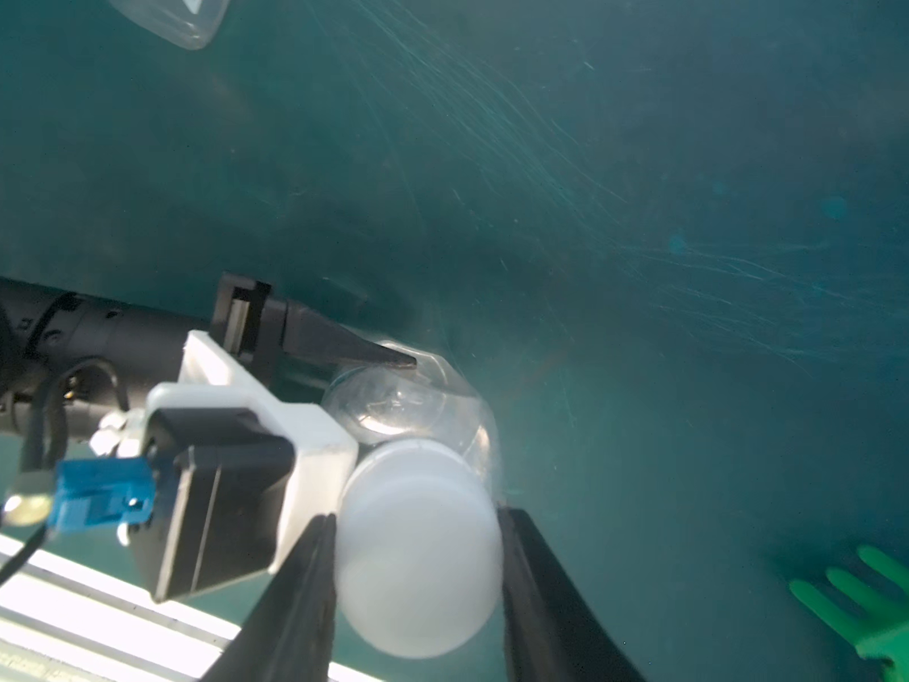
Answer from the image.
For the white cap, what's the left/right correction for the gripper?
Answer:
right 0.2 centimetres
